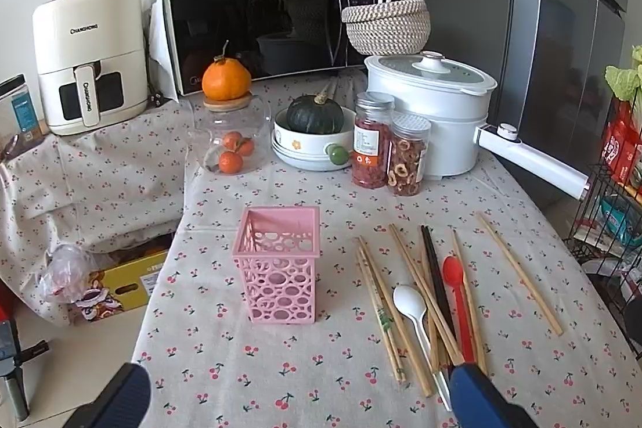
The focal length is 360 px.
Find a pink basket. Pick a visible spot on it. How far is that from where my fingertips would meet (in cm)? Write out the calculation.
Where the fingertips would meet: at (297, 359), depth ≈ 13.1 cm
Pink basket: at (277, 284), depth ≈ 33.2 cm
Forward = object depth - fingertip depth = 33.2 - 13.1 = 20.1 cm
Right of the fingertips ≈ -1.9 cm
Down from the fingertips ≈ -1.8 cm
Total distance = √(forward² + right² + down²) = √(20.1² + (-1.9)² + (-1.8)²) = 20.3 cm
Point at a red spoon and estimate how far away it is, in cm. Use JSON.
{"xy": [451, 266], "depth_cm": 41.4}
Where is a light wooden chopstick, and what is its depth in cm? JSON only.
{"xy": [532, 287], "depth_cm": 38.3}
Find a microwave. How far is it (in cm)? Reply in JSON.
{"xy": [273, 14], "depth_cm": 56.7}
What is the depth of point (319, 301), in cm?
39.4
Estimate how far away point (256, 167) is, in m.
0.603
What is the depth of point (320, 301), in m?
0.394
